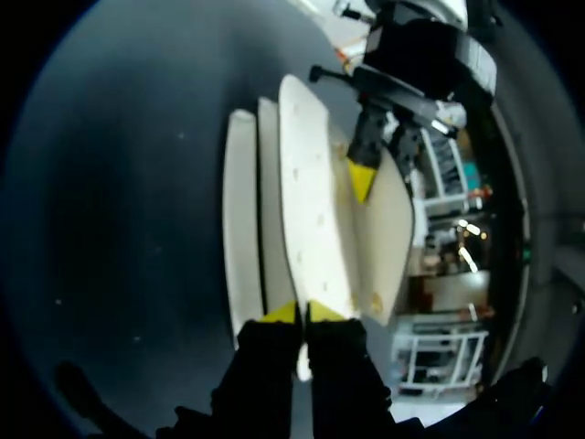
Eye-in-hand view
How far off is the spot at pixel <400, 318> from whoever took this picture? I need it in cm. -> roughly 282.1 cm
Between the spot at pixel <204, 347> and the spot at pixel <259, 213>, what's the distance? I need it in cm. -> roughly 10.4 cm
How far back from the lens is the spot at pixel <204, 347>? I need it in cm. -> roughly 9.6 cm
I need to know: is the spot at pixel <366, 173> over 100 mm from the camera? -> yep
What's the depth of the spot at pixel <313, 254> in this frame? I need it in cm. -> roughly 13.0 cm
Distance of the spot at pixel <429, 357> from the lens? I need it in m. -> roughly 2.417 m
